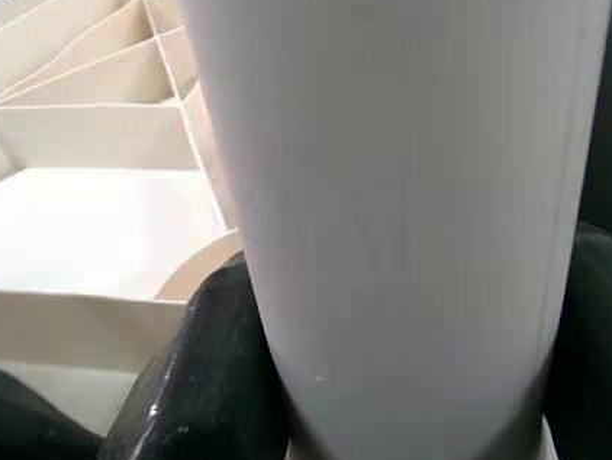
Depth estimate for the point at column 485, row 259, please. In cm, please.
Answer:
roughly 5.2 cm
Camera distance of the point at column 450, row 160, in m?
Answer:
roughly 0.048 m
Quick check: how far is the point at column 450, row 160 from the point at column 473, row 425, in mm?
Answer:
roughly 30 mm
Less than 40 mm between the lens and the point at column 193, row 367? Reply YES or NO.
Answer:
NO
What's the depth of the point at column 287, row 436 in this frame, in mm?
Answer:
roughly 73 mm
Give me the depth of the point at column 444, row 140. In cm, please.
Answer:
roughly 4.7 cm
